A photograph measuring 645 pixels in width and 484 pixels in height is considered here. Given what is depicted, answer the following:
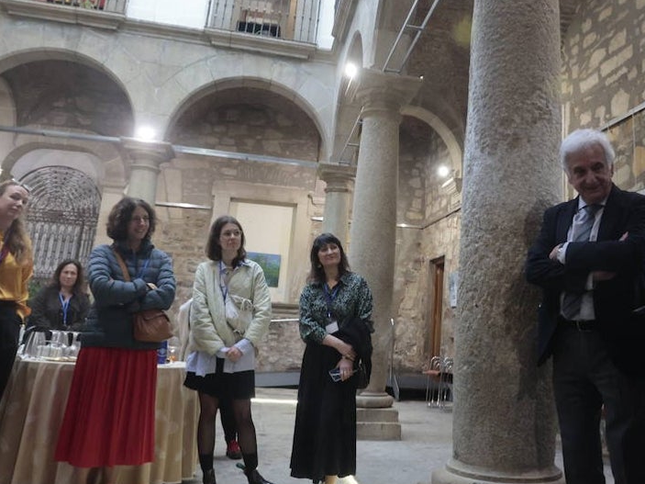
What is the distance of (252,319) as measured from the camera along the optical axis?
3.21 m

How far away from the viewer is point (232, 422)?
10.6 ft

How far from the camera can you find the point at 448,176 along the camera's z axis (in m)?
10.5

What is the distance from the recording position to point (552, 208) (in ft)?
6.76

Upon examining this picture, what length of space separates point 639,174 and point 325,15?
730 centimetres

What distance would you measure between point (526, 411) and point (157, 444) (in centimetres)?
211

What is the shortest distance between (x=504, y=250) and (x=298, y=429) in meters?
1.52

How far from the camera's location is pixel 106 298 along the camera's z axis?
2.82 metres

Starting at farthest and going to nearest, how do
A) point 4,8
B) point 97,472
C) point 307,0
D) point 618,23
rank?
point 307,0, point 4,8, point 618,23, point 97,472

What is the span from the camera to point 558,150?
2.28 meters

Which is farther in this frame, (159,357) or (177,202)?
(177,202)

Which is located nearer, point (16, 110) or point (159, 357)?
point (159, 357)

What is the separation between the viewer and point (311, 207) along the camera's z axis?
38.7ft

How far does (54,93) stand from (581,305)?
39.8 ft

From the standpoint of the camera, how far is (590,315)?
1833 mm

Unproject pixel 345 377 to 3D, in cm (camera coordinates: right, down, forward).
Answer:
(12, 69, 293)

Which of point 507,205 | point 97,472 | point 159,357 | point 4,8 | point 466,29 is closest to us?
point 507,205

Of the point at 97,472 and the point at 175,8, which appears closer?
the point at 97,472

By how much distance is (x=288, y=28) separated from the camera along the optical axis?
39.9 ft

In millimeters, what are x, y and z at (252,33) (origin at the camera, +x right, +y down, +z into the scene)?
(-1320, -4010, 10920)

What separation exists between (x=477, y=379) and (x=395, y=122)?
4191 millimetres

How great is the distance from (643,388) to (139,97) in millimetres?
9061

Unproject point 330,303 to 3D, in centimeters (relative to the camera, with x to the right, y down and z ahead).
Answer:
(5, 33, 308)
